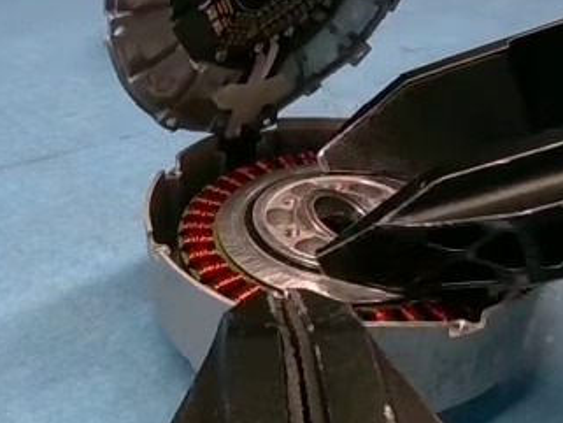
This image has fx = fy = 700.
What distance is the point at x=472, y=243 from the camera at?
Around 12.4 centimetres.
The point at x=528, y=388 further away than the point at x=274, y=304?
Yes.
Where along the depth axis is the point at x=99, y=288, counting from the camera?
Around 18.0 centimetres.
For this image, determine the depth of the point at x=379, y=301.
Around 13.7 centimetres.
